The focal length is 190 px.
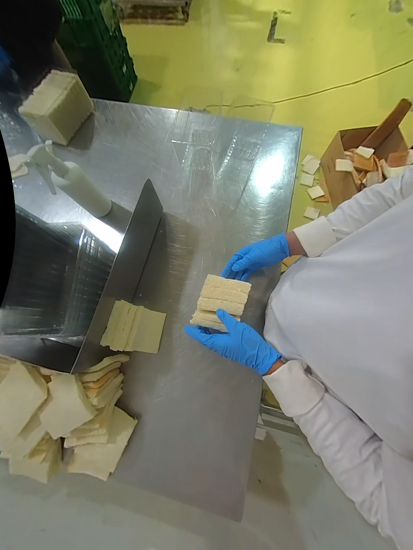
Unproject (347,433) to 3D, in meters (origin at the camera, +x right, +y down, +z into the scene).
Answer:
(0.194, 0.217, 0.261)

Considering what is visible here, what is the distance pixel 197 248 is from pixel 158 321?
21.6 centimetres

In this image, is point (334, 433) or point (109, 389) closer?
point (334, 433)

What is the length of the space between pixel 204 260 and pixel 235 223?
0.137 m

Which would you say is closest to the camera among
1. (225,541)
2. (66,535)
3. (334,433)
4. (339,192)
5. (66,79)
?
(334,433)

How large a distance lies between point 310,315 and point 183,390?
1.130 feet

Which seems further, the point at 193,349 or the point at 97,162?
the point at 97,162

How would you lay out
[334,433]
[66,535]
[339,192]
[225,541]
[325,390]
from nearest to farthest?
[334,433], [325,390], [66,535], [225,541], [339,192]

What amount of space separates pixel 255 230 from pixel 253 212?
0.059m

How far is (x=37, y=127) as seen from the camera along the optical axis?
0.575 metres

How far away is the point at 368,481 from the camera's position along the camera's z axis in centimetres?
22.9

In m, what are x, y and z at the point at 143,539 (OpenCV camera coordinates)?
(-0.142, 0.592, 0.426)

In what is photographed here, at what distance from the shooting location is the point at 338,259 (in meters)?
0.290

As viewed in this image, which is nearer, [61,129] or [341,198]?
[61,129]

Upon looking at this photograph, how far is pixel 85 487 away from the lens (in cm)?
50.6

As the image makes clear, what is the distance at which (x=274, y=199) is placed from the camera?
552 millimetres

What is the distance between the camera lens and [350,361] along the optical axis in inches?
8.14

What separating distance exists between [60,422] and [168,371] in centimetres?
21.2

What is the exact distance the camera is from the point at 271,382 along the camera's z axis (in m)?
0.308

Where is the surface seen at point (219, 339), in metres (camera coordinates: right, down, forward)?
(0.025, 0.121, 0.354)

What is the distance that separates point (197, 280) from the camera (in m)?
0.508

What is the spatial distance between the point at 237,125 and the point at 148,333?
0.695 meters

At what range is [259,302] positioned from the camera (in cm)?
49.6
